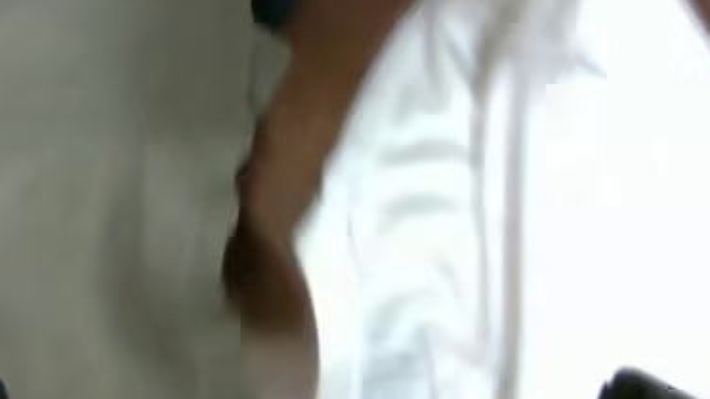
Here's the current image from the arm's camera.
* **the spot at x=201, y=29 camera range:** 22.5 cm.
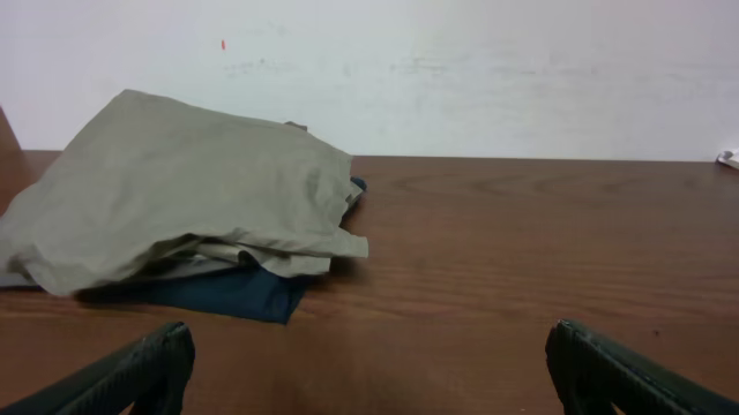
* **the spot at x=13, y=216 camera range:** 28.1 cm.
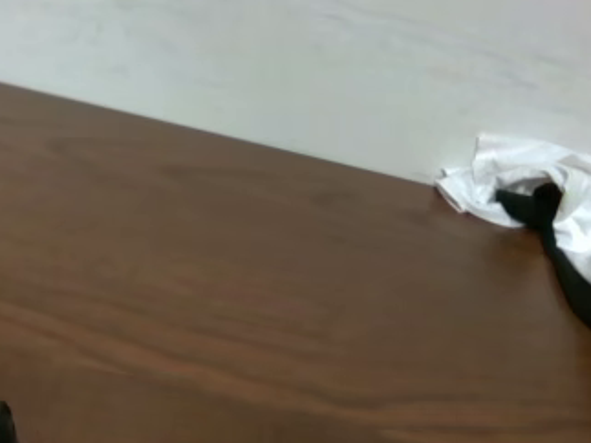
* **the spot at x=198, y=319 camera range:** 36.8 cm.
